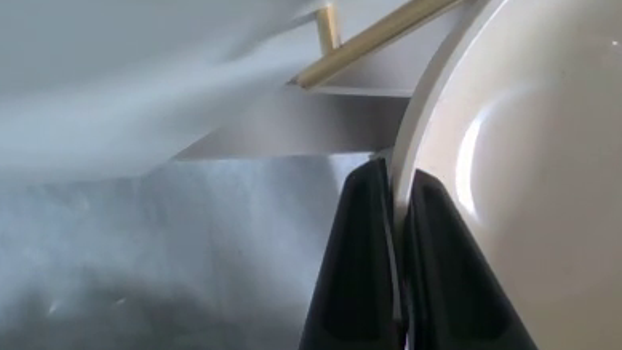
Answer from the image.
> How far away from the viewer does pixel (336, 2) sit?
around 10.0 inches
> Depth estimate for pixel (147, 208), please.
around 28.8 inches
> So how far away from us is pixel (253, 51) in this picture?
around 11.7 inches
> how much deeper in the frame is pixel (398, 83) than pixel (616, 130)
around 13.4 inches
